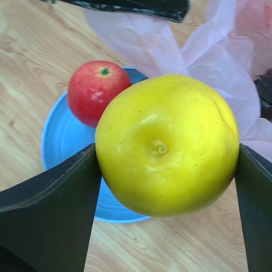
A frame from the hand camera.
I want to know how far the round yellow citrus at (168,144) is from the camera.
Around 11.3 cm.
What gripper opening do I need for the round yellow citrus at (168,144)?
Around 6.8 cm.
